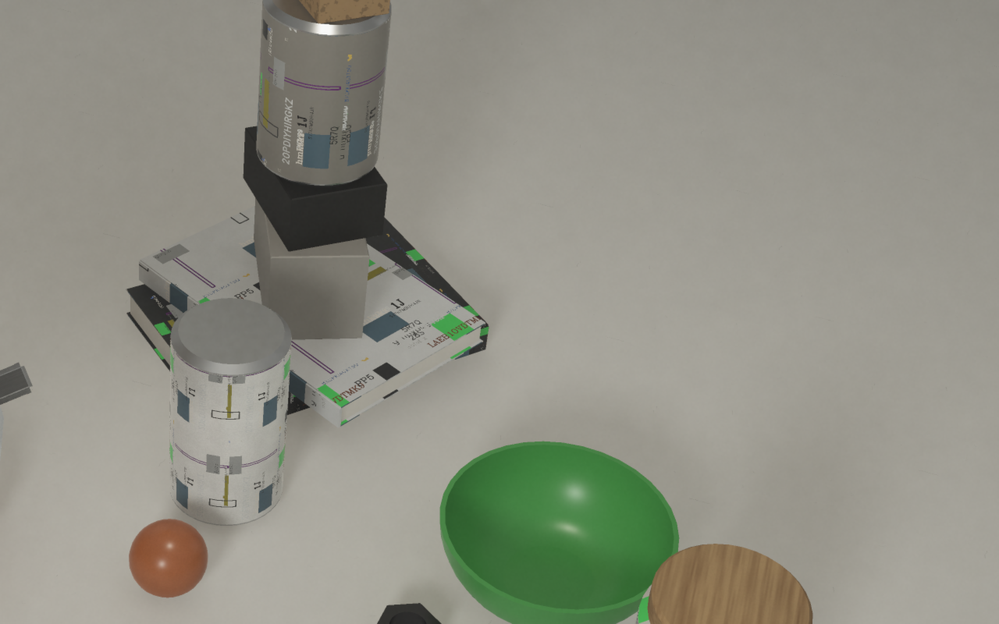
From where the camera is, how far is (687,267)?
129.5 cm

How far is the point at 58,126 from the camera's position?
4.404ft

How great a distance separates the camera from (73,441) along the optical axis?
1078mm

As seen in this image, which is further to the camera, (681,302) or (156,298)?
(681,302)

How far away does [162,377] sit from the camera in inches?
44.65

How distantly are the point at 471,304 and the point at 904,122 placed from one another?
0.470m

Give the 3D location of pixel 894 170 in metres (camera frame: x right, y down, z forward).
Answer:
(0.315, -0.113, 1.434)

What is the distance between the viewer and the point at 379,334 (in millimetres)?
1135

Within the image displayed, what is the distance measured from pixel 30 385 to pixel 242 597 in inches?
8.47

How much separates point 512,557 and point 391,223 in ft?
1.111

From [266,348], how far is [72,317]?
245mm

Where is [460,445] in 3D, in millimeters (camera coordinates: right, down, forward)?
(-24, 83, 1116)

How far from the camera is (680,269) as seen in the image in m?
1.292

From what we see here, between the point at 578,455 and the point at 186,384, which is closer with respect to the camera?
the point at 186,384

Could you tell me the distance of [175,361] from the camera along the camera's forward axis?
3.209ft

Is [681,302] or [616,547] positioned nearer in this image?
[616,547]

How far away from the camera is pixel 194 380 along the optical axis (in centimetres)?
97.1
